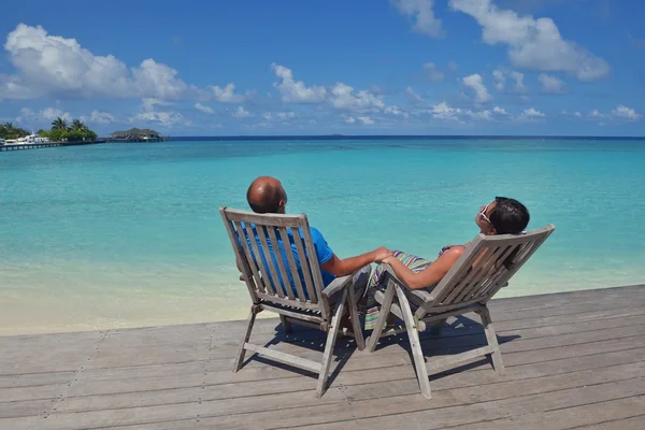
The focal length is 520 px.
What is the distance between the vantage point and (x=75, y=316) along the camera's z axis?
220 inches

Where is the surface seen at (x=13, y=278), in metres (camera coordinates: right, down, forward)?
(-4.11, 0.85, 6.92)

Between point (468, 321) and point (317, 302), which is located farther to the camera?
point (468, 321)

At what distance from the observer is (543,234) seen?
108 inches

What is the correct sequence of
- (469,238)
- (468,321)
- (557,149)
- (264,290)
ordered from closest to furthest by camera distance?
(264,290)
(468,321)
(469,238)
(557,149)

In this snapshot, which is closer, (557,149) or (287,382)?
(287,382)

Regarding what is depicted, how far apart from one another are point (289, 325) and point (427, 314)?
43.1 inches

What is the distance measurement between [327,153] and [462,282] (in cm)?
4907

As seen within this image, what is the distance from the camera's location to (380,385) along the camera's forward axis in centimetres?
288

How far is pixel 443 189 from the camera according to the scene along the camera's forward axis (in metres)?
18.9

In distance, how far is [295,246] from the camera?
288 centimetres

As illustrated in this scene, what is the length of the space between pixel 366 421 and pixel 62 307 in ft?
14.9

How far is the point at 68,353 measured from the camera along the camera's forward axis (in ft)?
10.8

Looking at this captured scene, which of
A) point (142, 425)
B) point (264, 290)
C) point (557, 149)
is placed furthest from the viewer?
point (557, 149)

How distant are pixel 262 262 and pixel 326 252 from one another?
1.21 feet

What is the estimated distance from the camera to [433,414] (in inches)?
102

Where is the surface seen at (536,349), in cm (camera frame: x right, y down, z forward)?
(139, 88, 338)

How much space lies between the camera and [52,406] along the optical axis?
104 inches

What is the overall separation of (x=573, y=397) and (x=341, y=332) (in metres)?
1.37

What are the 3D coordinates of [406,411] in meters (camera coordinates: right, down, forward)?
(0.42, 0.98, 2.60)

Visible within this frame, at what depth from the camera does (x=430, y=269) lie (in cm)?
294

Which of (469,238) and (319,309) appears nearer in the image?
(319,309)

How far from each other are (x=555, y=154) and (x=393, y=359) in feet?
163
